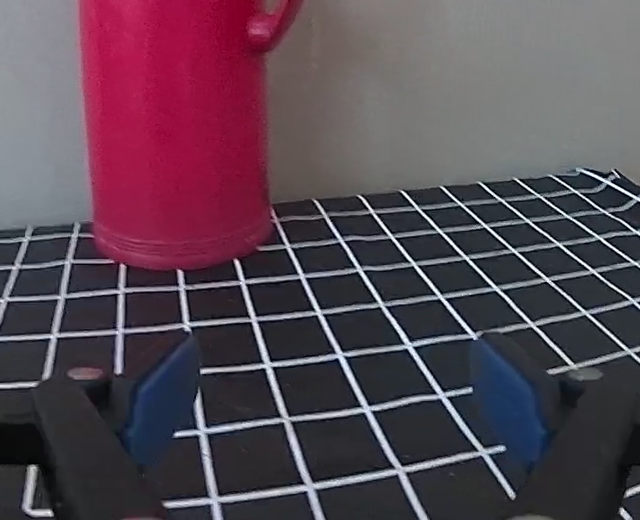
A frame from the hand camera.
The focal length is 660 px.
The point at [305, 225] has a depth from the camera of 51.3 cm.
The estimated distance from the point at [384, 38] to the point at [471, 1] is 8.9 cm.
The range from the camera to the point at [605, 8] is 58.2 cm.
Relative to the camera, the point at [471, 1] is deeper than the point at [107, 73] by 13.7 cm.
The 3D distance between the point at [605, 8] and the point at [305, 225] comes to 37.2 cm.
